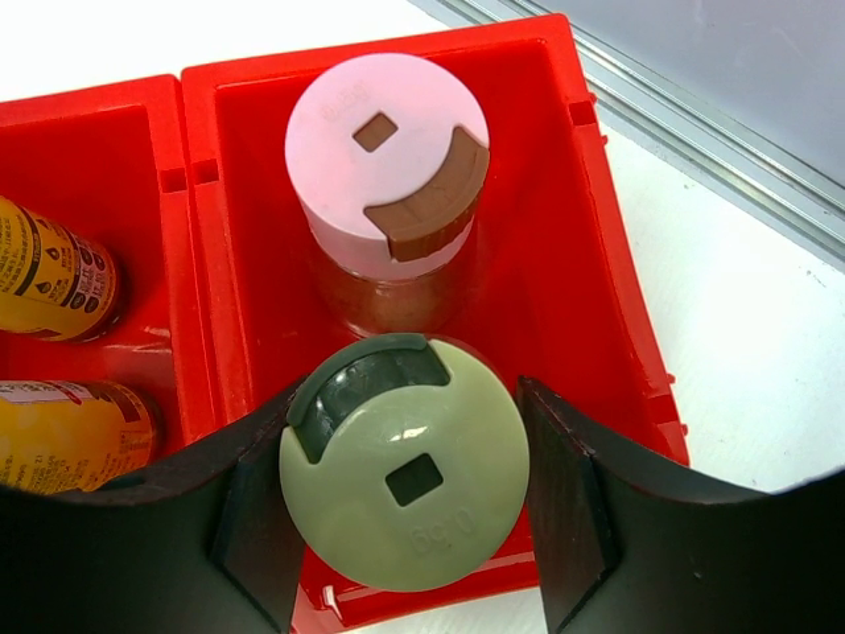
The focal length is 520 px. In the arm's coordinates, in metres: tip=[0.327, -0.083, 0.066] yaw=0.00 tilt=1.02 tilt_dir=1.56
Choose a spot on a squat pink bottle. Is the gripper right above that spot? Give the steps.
Squat pink bottle: at (384, 159)
Where the gripper would land: (418, 387)
Offset right in the picture ≈ -0.008 m
Offset up in the picture ≈ 0.049 m
Picture right, in the arm's axes = (cos(yaw), sin(yaw)) = (cos(0.00), sin(0.00)) = (1.000, 0.000)
Picture up, in the arm's axes = (-sin(yaw), cos(yaw)) = (0.000, 1.000)
Move = offset right × picture right + offset up × picture up = -0.008 × (1.000, 0.000) + 0.049 × (0.000, 1.000) = (-0.008, 0.049) m
New position = tip + move = (0.327, -0.083) + (-0.008, 0.049) = (0.319, -0.034) m
Distance to move = √((-0.008)² + 0.049²) = 0.050 m
Lined up (within 0.02 m)? 0.050 ≥ 0.02, so no
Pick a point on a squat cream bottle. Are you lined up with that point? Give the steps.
Squat cream bottle: at (411, 462)
Where the gripper would land: (418, 387)
Offset right in the picture ≈ -0.002 m
Offset up in the picture ≈ -0.015 m
Picture right, in the arm's axes = (cos(yaw), sin(yaw)) = (cos(0.00), sin(0.00)) = (1.000, 0.000)
Picture up, in the arm's axes = (-sin(yaw), cos(yaw)) = (0.000, 1.000)
Move = offset right × picture right + offset up × picture up = -0.002 × (1.000, 0.000) + (-0.015) × (0.000, 1.000) = (-0.002, -0.015) m
New position = tip + move = (0.327, -0.083) + (-0.002, -0.015) = (0.325, -0.098) m
Distance to move = √((-0.002)² + (-0.015)²) = 0.015 m
Lined up (within 0.02 m)? 0.015 < 0.02, so yes
